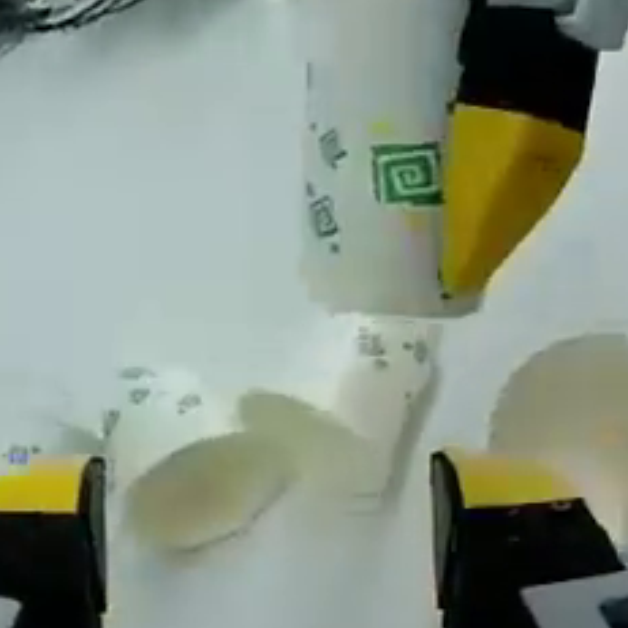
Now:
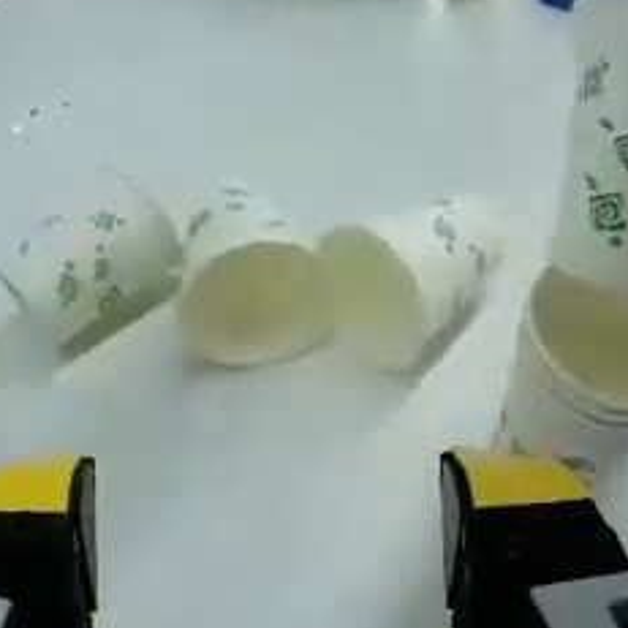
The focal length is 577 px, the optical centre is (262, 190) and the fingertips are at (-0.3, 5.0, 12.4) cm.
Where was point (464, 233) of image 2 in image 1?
[392, 336]
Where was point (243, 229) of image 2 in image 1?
[158, 423]
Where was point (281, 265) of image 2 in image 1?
[208, 450]
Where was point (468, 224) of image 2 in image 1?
[395, 323]
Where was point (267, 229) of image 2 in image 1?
[185, 414]
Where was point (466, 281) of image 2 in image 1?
[411, 380]
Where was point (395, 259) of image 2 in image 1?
[323, 408]
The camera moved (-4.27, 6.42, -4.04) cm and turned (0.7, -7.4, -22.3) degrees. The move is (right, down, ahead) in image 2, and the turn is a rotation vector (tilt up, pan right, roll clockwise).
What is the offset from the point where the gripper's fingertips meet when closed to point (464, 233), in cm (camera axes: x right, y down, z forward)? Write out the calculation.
Same point in image 1: (392, 336)
Lens distortion: small
Corrected for the turn = (392, 336) rotated by (-0.7, 7.4, 22.3) degrees = (402, 403)
Shift in y = 403 - 233 = 170 px
Pixels from centre = 403 - 190 = 213 px
Depth = (focal length * move down - pixels from centre * move ahead) / shift = (577 * 6.42 - 213 * (-4.04)) / 170 = (3704.34 - (-860.52)) / 170 = 4564.86 / 170 = 26.9 cm
Right of the camera ~ 9.8 cm
Down from the camera ~ 2.1 cm
From the fingertips = (right, down, depth) - fingertips = (9.8, 2.1, 26.9) - (-0.3, 5.0, 12.4) = (10.1, -2.9, 14.5) cm
Is that point where the fingertips would close? no
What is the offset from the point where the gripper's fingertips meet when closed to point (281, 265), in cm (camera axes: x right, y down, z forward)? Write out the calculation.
Same point in image 1: (208, 450)
Lens distortion: too large to triangulate
Depth by eye ~ 25.9 cm
Right of the camera = (x - centre x) * depth / focal length = (281 - 262) * 25.9 / 577 = 0.9 cm
Down from the camera = (y - centre y) * depth / focal length = (265 - 190) * 25.9 / 577 = 3.4 cm
From the fingertips = (right, down, depth) - fingertips = (0.9, 3.4, 25.9) - (-0.3, 5.0, 12.4) = (1.2, -1.6, 13.5) cm
Is that point where the fingertips would close? no
